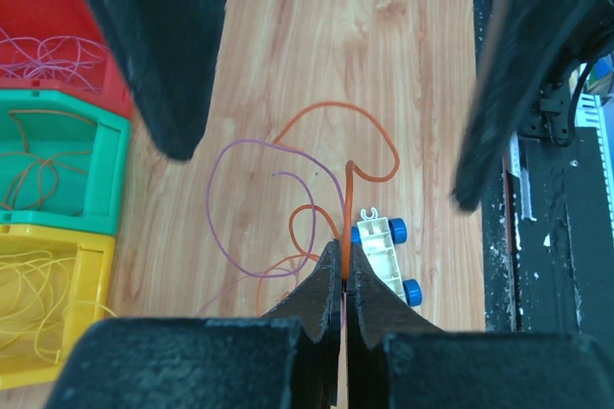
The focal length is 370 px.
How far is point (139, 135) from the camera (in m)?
0.403
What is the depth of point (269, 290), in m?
0.373
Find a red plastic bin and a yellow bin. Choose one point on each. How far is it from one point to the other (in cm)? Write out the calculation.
Red plastic bin: pixel (33, 19), depth ≈ 37.7 cm
Yellow bin: pixel (46, 264), depth ≈ 33.5 cm
Offset across the image ≈ 25.2 cm
Depth offset = 37.7 - 33.5 = 4.2 cm
Distance = √(offset across the image² + depth offset²) = √(25.2² + 4.2²) = 25.5 cm
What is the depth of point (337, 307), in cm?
8.7
